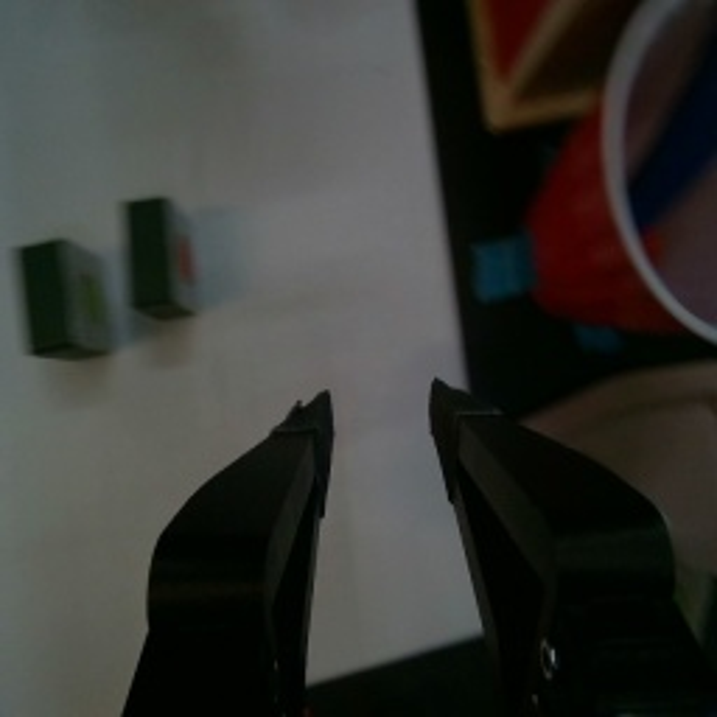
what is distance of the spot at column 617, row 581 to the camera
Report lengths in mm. 71
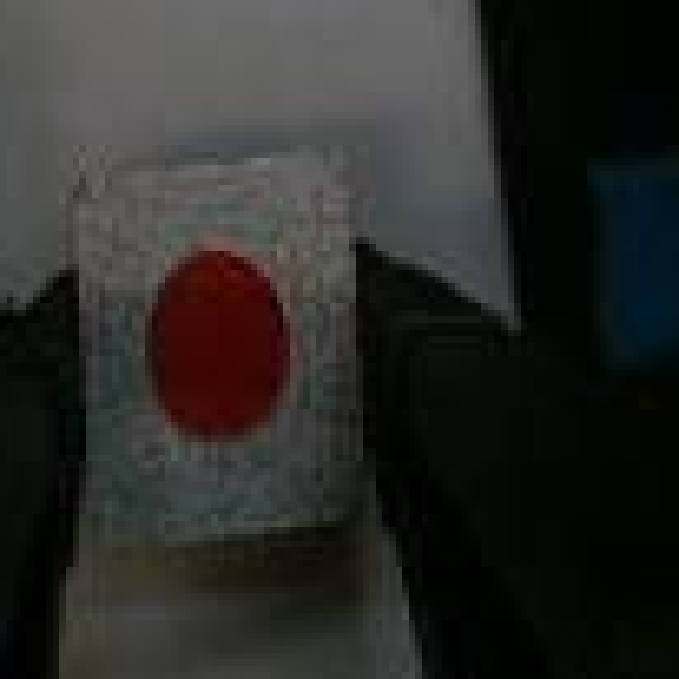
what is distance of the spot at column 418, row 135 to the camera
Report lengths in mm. 167
